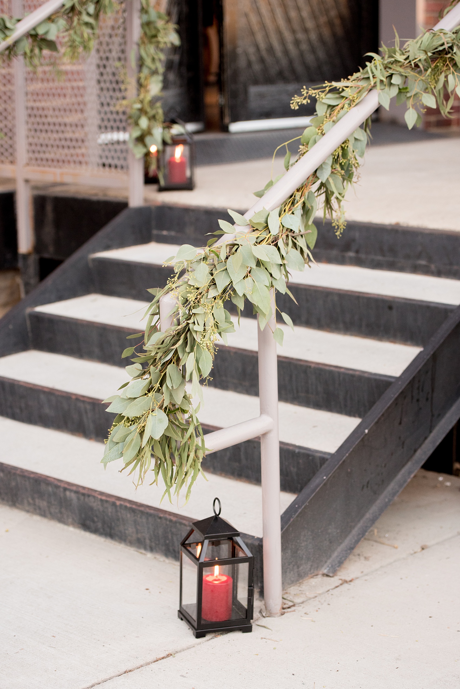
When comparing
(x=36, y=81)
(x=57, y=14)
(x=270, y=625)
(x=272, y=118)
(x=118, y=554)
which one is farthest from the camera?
(x=272, y=118)

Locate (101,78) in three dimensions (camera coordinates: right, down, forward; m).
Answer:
(-0.61, -1.25, 3.77)

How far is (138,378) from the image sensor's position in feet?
5.76

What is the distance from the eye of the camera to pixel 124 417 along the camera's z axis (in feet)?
5.59

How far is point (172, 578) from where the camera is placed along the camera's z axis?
215cm

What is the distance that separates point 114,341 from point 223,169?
2.01m

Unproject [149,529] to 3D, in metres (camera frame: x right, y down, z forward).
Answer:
(-0.23, 0.52, 2.27)

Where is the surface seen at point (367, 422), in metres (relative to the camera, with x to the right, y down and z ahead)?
(0.38, 0.22, 2.20)

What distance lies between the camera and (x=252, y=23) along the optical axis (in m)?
5.70

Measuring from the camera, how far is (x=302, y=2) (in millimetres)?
6008

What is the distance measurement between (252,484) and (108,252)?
4.99ft

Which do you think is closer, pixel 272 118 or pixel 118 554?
pixel 118 554

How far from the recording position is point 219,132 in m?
5.78

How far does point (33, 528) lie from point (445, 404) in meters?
1.33

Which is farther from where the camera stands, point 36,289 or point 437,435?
point 36,289

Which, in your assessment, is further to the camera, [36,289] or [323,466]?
[36,289]

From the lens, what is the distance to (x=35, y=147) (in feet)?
13.2

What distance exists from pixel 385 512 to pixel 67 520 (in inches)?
40.4

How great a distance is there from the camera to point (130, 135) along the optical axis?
361 cm

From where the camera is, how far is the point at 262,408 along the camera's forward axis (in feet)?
6.27

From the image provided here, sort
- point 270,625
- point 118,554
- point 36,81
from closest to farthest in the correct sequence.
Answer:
point 270,625 < point 118,554 < point 36,81

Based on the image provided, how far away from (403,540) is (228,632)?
735mm

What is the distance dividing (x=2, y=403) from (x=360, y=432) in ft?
4.77
